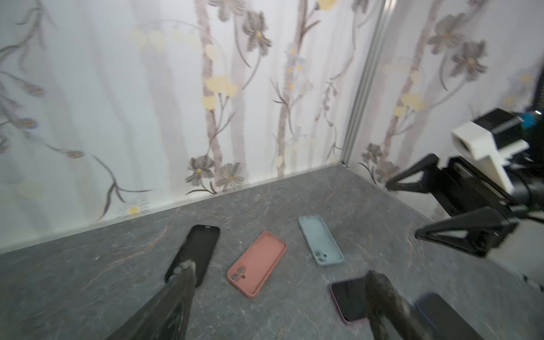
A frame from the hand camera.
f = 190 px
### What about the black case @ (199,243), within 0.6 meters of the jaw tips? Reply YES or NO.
YES.

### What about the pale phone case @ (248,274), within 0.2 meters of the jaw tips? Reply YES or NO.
NO.

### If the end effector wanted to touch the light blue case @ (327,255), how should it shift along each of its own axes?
0.127 meters right, 0.310 meters down, 0.270 meters forward.

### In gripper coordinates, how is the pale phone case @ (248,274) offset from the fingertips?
0.062 meters left, 0.289 meters down, 0.210 meters forward.

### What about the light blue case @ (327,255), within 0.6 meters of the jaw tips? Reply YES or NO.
YES.

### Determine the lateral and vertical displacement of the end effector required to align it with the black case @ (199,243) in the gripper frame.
0.187 meters left, 0.272 meters down.

